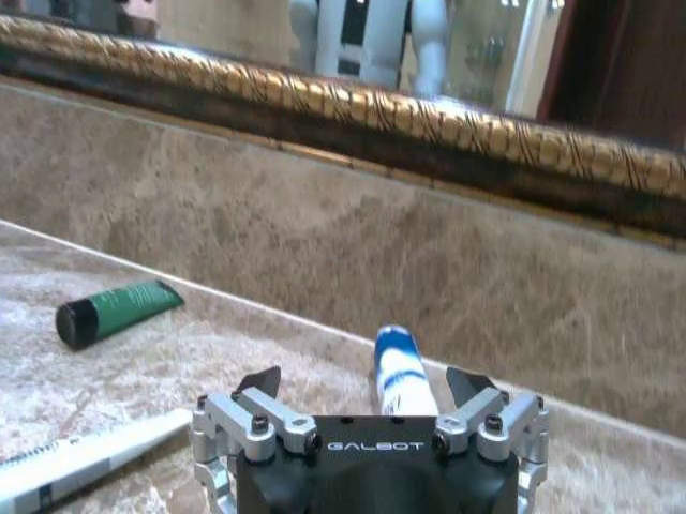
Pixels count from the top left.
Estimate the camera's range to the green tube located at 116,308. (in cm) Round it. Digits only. 29
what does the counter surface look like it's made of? It looks like polished stone, maybe marble.
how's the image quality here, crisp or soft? a bit soft and grainy
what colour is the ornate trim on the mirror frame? The ornate trim is gold.
